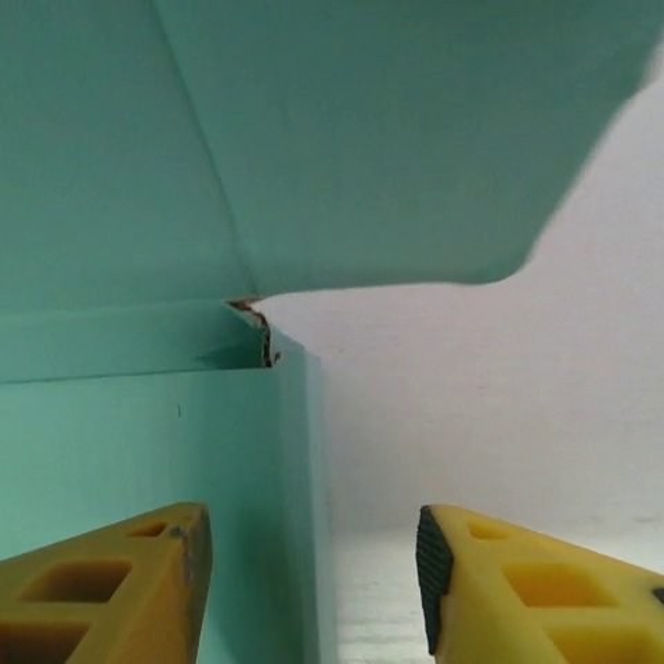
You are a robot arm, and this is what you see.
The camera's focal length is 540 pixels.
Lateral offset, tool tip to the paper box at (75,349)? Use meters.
left 0.060
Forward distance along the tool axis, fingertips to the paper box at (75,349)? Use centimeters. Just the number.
4.9
